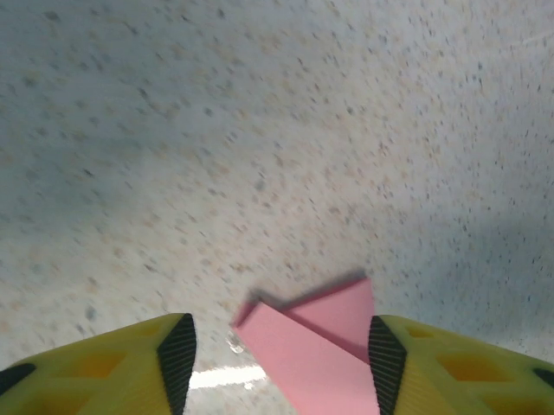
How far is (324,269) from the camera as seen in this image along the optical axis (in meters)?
0.176

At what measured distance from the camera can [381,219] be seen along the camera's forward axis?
0.625 ft

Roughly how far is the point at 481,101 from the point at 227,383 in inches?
8.99

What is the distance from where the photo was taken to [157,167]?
0.438 ft

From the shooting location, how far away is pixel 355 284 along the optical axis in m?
0.187

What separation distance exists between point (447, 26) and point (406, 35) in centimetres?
3.5

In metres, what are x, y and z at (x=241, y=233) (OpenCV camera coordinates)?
(-0.016, 0.012, 0.153)

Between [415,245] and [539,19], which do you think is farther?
[539,19]

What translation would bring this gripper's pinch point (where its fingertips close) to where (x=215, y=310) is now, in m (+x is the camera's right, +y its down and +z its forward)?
(-0.029, 0.012, 0.058)

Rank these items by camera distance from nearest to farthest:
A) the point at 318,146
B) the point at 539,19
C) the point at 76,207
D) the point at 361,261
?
the point at 76,207 < the point at 318,146 < the point at 361,261 < the point at 539,19

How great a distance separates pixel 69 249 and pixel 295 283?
3.93 inches

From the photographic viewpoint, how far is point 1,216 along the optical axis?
113 mm

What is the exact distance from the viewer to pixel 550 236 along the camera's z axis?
280 millimetres

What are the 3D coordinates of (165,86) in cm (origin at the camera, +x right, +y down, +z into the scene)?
(-4.4, -4.8, 13.2)

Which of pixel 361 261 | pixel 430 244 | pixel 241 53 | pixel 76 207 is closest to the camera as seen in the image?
pixel 76 207

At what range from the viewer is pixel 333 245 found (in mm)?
177

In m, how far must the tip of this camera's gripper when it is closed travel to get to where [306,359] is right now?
0.097

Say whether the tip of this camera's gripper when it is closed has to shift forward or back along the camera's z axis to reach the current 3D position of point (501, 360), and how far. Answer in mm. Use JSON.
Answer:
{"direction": "back", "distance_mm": 27}

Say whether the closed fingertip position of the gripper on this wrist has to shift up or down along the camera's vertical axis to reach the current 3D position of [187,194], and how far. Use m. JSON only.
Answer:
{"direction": "up", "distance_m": 0.040}

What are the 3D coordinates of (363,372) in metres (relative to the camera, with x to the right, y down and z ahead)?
(0.051, 0.097, 0.196)

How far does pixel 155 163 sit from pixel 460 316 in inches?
8.88

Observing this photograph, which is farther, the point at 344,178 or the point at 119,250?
the point at 344,178

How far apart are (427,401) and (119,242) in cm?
11.4

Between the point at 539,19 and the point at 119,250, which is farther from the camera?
the point at 539,19

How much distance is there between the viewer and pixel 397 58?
183mm

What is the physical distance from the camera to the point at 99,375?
7.4 cm

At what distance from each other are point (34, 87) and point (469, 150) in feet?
0.769
